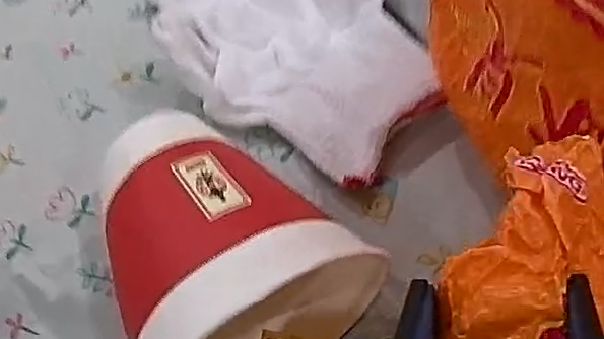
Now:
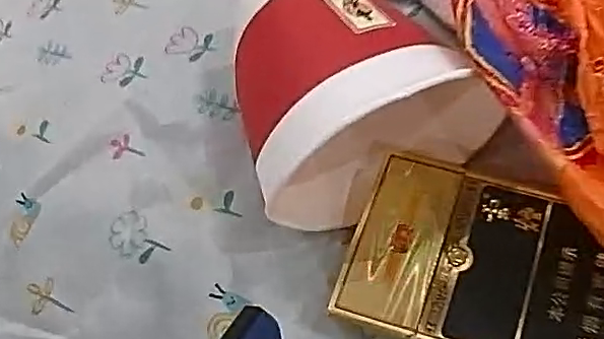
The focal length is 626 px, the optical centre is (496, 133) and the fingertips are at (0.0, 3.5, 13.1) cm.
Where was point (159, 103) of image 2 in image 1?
[46, 278]
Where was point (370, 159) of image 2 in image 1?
[249, 337]
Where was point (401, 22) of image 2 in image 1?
[259, 195]
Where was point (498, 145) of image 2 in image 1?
[377, 309]
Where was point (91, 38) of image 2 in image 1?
out of view
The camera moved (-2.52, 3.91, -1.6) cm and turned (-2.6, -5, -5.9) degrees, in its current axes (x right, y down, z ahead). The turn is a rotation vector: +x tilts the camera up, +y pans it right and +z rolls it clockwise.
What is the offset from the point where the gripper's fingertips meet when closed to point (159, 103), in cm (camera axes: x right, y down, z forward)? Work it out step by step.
Match in image 1: (46, 278)
Lens distortion: too large to triangulate
Depth by eye ≈ 21.4 cm
Right of the camera ≈ -12.9 cm
Down from the camera ≈ -1.1 cm
Offset = (right, down, depth) - fingertips = (-12.9, -1.1, 21.4) - (0.0, 3.5, 13.1) = (-12.9, -4.6, 8.3) cm
If I closed now, would that point be between the fingertips? no
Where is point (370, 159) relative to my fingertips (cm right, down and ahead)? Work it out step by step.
Match in image 1: (249, 337)
Lens distortion: too large to triangulate
Depth by eye ≈ 18.8 cm
Right of the camera = (x - centre x) · depth / focal length = (370 - 496) · 18.8 / 626 = -3.8 cm
Down from the camera = (y - centre y) · depth / focal length = (159 - 133) · 18.8 / 626 = 0.8 cm
Offset = (right, down, depth) - fingertips = (-3.8, 0.8, 18.8) - (0.0, 3.5, 13.1) = (-3.8, -2.7, 5.7) cm
If I closed now, would that point be between the fingertips? no
